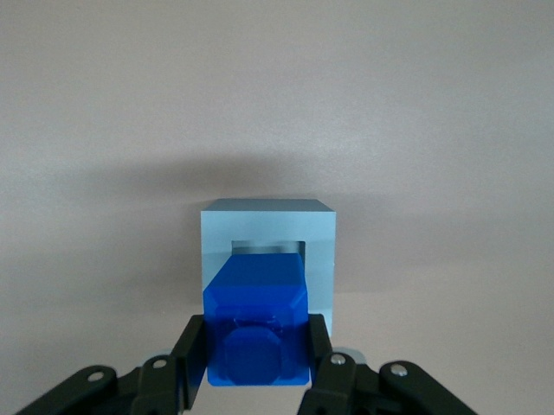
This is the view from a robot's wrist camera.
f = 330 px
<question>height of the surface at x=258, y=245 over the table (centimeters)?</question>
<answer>Relative to the table, the height of the surface at x=258, y=245 is 7.4 cm.</answer>
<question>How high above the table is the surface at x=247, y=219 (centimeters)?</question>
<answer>Measured up from the table, the surface at x=247, y=219 is at 7.6 cm.</answer>
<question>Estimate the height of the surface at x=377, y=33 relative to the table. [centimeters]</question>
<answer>Measured up from the table, the surface at x=377, y=33 is at 0.0 cm.</answer>
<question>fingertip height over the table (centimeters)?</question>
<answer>The fingertips are 15.1 cm off the table.</answer>
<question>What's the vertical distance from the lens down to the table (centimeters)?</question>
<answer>The camera is 29.9 cm above the table.</answer>
